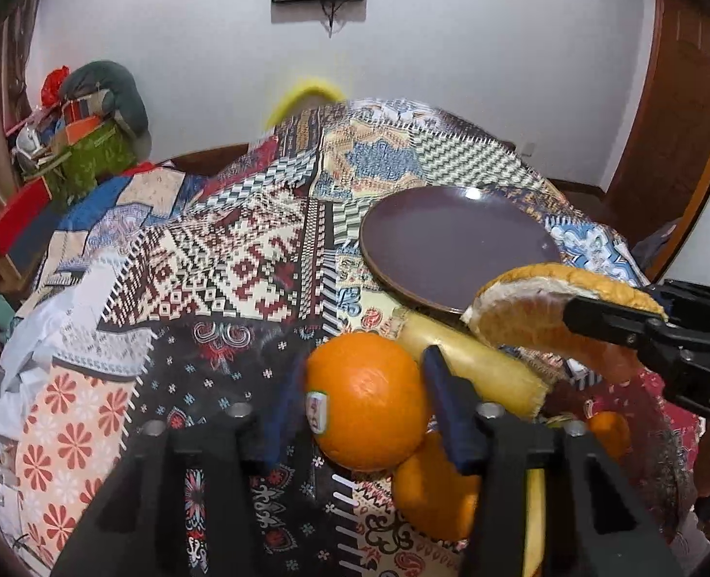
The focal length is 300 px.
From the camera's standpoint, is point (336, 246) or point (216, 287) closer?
point (216, 287)

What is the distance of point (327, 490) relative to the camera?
128mm

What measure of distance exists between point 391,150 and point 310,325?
38.0cm

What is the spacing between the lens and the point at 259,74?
1060mm

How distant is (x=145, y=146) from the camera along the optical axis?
1.184 metres

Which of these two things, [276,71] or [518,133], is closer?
[276,71]

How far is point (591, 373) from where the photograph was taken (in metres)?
0.170

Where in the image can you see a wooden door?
(681, 125)

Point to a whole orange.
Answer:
[368,399]

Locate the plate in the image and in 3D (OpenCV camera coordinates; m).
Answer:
(453,241), at (0.097, -0.046, 0.281)

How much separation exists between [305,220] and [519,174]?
0.446 m

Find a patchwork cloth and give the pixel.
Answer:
[229, 256]

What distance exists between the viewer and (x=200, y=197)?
1.510 ft

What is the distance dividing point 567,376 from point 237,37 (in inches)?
60.75

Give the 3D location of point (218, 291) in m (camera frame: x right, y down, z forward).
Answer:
(-0.103, 0.003, 0.208)

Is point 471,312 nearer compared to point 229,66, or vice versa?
point 471,312

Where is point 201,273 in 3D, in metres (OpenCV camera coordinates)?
(-0.124, -0.011, 0.218)

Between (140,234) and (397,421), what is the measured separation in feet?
1.090

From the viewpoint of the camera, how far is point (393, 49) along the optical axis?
103.1 centimetres

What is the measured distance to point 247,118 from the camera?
3.990 ft

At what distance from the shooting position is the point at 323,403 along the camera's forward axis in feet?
0.368
